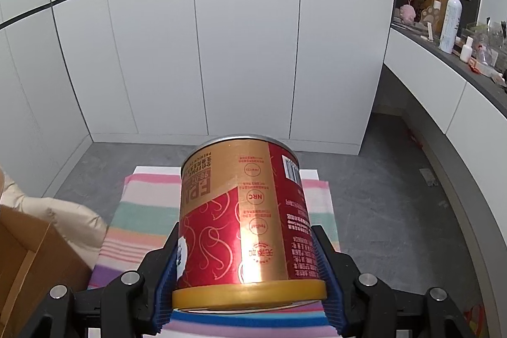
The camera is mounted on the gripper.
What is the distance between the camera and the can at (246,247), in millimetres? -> 73 millimetres
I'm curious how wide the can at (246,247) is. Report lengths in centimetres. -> 4.7 centimetres
